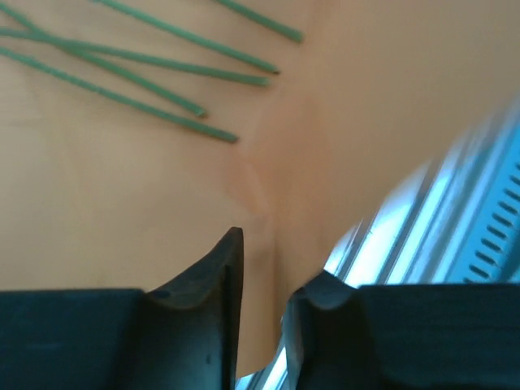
> The gripper should line up with the thin green stem at pixel (140,15); which way should it move sideways?
left
> Considering only the image's vertical axis, to reach the thin green stem at pixel (140,15), which way does the paper at pixel (118,197) need to move?
up
> So in this frame, is the gripper off to the left or the right of the paper at pixel (118,197)?
right
